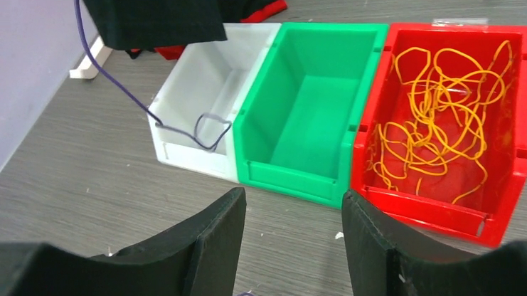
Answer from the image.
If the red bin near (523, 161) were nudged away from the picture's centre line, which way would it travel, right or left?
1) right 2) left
1
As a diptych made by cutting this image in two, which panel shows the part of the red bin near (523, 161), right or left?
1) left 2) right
2
